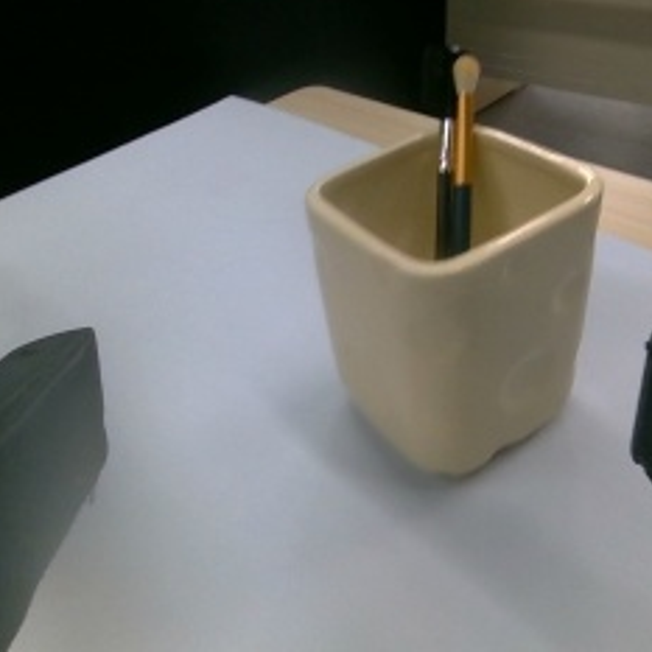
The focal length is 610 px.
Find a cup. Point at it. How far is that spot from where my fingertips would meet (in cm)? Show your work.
Where the fingertips would meet: at (363, 349), depth ≈ 11.2 cm
Cup: at (454, 331), depth ≈ 19.0 cm
Forward = object depth − fingertip depth = 19.0 − 11.2 = 7.8 cm
Right of the fingertips ≈ 3.5 cm
Down from the fingertips ≈ -0.1 cm
Distance = √(forward² + right² + down²) = √(7.8² + 3.5² + (-0.1)²) = 8.5 cm
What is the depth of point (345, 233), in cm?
20.2
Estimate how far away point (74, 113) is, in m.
0.813
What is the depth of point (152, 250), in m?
0.424
